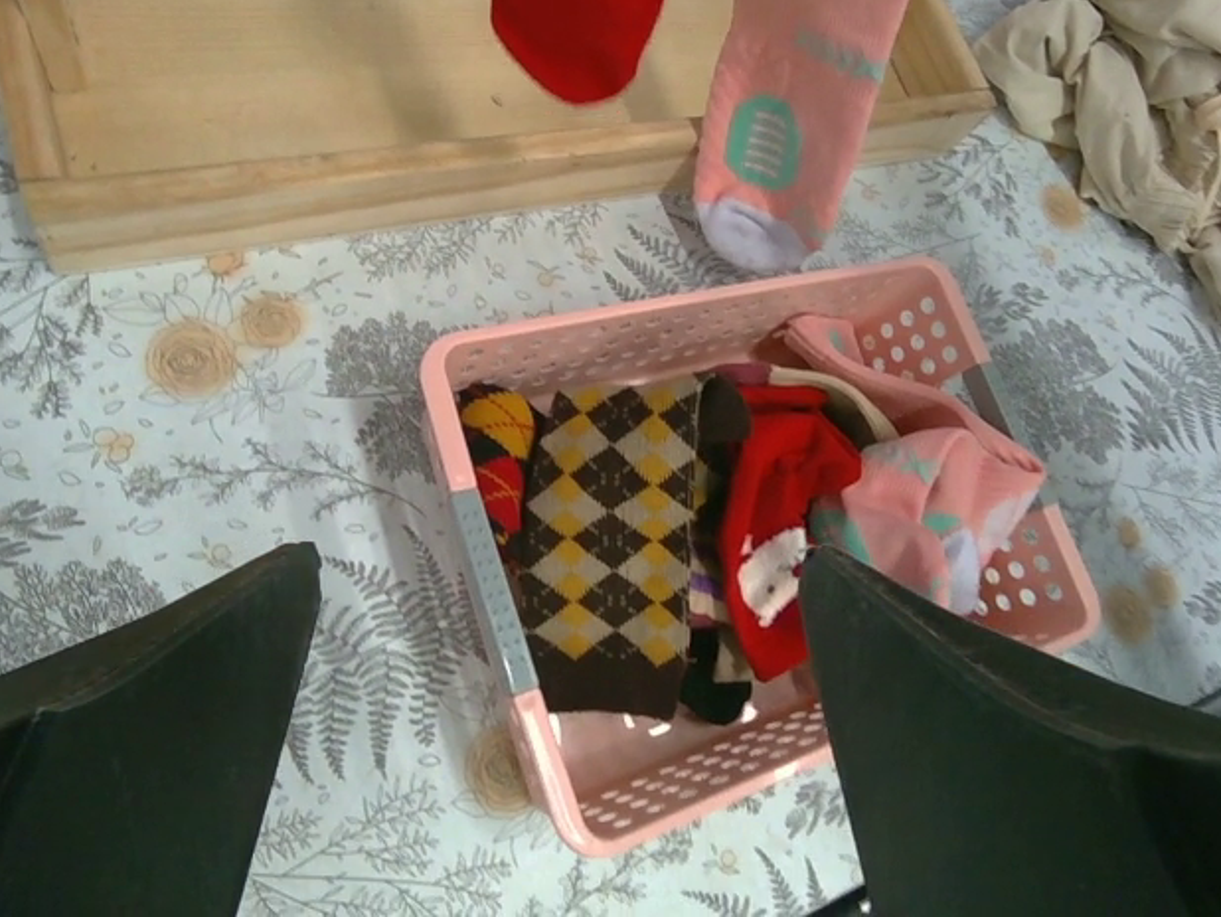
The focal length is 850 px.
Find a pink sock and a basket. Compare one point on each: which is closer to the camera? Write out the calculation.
Pink sock: at (816, 18), depth ≈ 38.7 cm
Basket: at (903, 299), depth ≈ 47.1 cm
Depths: 38.7 < 47.1
Closer to the camera: pink sock
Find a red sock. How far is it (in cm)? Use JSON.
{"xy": [571, 12], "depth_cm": 32.0}
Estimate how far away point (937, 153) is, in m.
0.60
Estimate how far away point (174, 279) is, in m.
0.40
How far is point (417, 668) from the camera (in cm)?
38.4
